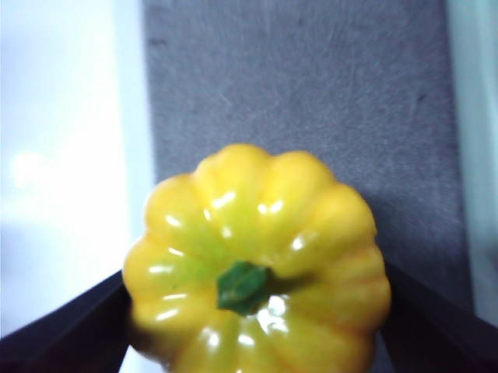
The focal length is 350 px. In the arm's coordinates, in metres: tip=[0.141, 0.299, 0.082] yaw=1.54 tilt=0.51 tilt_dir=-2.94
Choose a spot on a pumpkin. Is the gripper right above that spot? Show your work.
Pumpkin: at (257, 256)
Where the gripper would land: (257, 269)
Gap right in the image ~ 0.004 m
Gap up in the image ~ 0.006 m
Image right, in the arm's axes = (cos(yaw), sin(yaw)) = (cos(1.54), sin(1.54)) = (0.031, 1.000)
Image up, in the arm's axes = (-sin(yaw), cos(yaw)) = (-1.000, 0.031)
Move = gap right * image right + gap up * image up = 0.004 * (0.031, 1.000) + 0.006 * (-1.000, 0.031) = (-0.006, 0.004) m
Target = tip + move = (0.141, 0.299) + (-0.006, 0.004) = (0.135, 0.303) m
Length of the move = sqrt((-0.006)**2 + 0.004**2) = 0.007 m
Lined up (within 0.02 m)? 0.007 < 0.02, so yes
